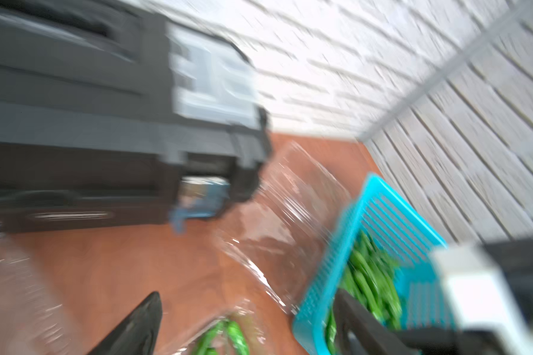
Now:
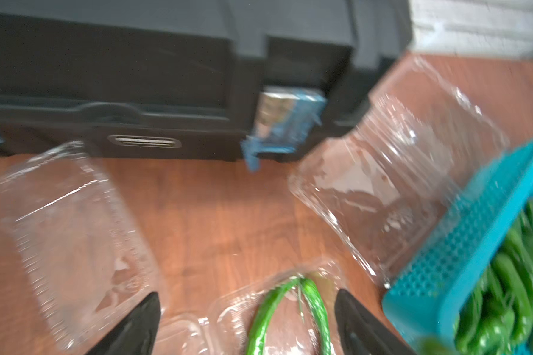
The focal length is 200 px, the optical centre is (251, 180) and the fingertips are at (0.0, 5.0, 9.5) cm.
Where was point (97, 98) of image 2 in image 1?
[32, 188]
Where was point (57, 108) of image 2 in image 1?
out of view
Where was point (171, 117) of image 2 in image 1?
[106, 199]
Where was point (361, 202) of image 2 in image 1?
[271, 246]
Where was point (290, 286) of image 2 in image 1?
[216, 331]
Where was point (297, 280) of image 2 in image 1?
[221, 323]
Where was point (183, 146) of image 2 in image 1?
[114, 216]
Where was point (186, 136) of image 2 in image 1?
[119, 210]
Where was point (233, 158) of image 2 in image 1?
[162, 222]
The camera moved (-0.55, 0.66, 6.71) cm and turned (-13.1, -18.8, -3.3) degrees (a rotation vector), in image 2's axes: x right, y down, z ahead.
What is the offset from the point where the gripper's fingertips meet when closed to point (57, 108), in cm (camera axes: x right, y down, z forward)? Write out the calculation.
In image 1: out of view, so can't triangulate
Depth by eye ≈ 13.4 cm
Right of the camera ≈ -13.0 cm
Down from the camera ≈ -4.5 cm
From the fingertips = (right, down, depth) - fingertips = (-13.0, -4.5, 13.4) - (0.0, 5.0, 9.5) = (-13.0, -9.5, 3.9) cm
Between the fingers? no
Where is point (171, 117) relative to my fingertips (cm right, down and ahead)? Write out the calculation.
In image 1: (106, 199)
Lens distortion: small, but non-square pixels can throw off triangulation
Depth by eye ≈ 14.6 cm
Right of the camera ≈ -5.8 cm
Down from the camera ≈ -4.3 cm
From the fingertips = (right, down, depth) - fingertips = (-5.8, -4.3, 14.6) - (0.0, 5.0, 9.5) = (-5.8, -9.3, 5.1) cm
Between the fingers? no
